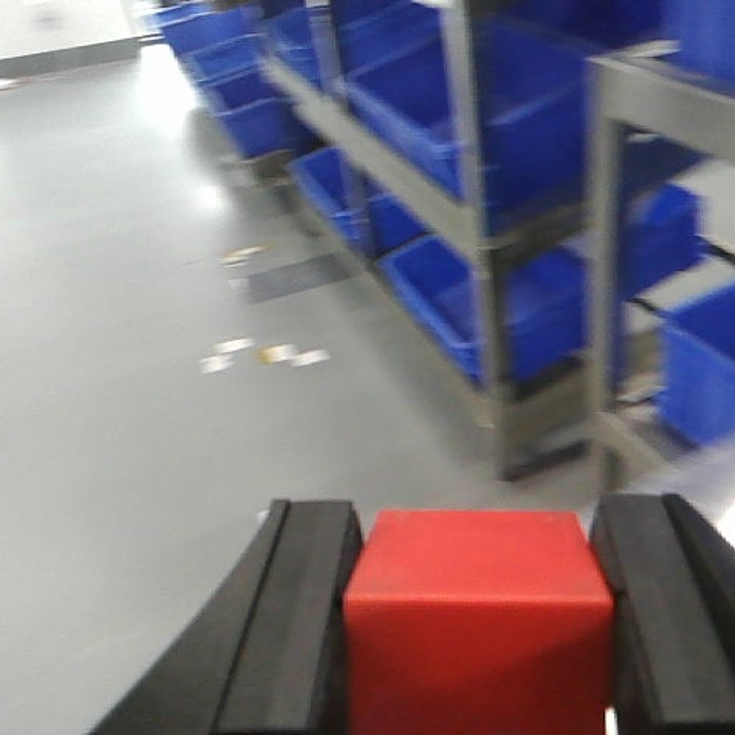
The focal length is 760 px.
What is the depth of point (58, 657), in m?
1.27
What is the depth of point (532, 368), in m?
1.52
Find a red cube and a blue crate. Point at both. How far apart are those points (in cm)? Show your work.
Red cube: at (478, 613), depth ≈ 9.4 cm
Blue crate: at (431, 276), depth ≈ 185.0 cm
Difference across the image ≈ 22.3 cm
Depth difference = 185.0 - 9.4 = 175.6 cm
Straight-line distance = √(difference across the image² + depth difference²) = √(22.3² + 175.6²) = 177.0 cm
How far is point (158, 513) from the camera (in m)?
1.53
